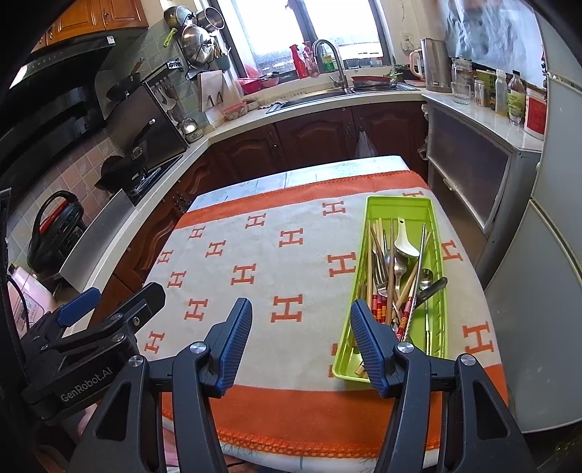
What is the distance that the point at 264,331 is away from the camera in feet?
0.986

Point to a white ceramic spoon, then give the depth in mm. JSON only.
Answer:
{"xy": [405, 245], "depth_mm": 313}

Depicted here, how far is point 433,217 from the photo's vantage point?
0.301m

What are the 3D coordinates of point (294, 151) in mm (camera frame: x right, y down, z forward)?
(-29, -484, 1017)

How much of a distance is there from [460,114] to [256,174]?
982 mm

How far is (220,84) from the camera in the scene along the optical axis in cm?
105.2

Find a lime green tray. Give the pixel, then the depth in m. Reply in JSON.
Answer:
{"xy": [431, 219], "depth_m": 0.318}

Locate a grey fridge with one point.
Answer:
(546,290)

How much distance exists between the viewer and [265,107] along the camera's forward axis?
115.8 cm

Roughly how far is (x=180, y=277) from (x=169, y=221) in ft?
1.290

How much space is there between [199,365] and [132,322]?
57mm

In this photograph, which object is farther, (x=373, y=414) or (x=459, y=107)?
(x=459, y=107)

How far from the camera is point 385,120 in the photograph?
34.02 inches

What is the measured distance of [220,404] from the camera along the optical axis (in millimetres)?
234

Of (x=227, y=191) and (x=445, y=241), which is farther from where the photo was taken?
(x=227, y=191)

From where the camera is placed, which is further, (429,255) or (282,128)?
(282,128)

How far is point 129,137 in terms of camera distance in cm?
79.3

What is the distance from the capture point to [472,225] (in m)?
0.643

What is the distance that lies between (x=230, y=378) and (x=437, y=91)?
125.0cm

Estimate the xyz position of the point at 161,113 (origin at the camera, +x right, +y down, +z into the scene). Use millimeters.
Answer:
(-650, -639, 748)
